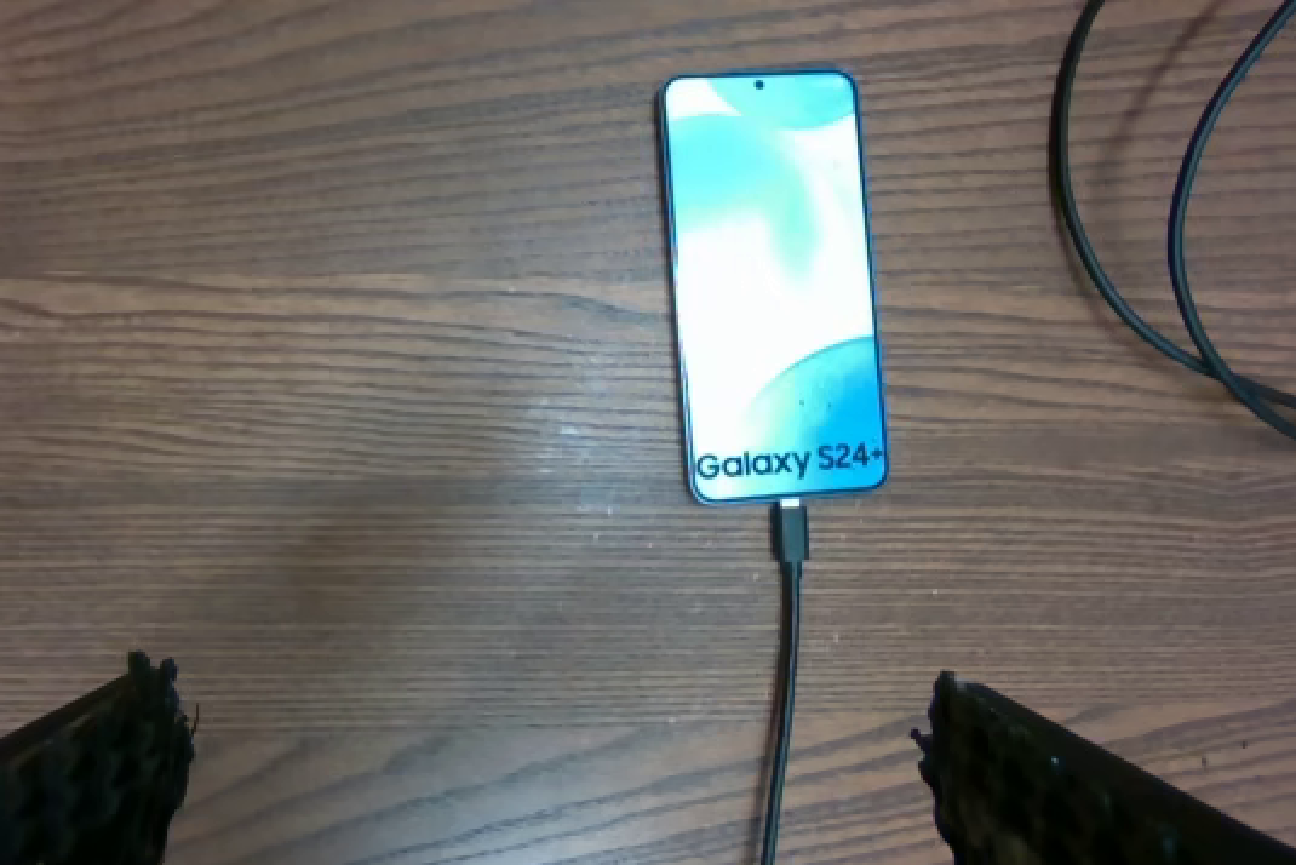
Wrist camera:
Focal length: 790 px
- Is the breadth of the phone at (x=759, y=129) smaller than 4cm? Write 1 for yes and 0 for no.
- 0
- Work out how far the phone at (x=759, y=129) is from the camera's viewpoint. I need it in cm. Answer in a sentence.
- The z-distance from the camera to the phone at (x=759, y=129) is 28.9cm.
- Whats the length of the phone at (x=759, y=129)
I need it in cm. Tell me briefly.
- Tip to tip, the phone at (x=759, y=129) measures about 15.6cm.
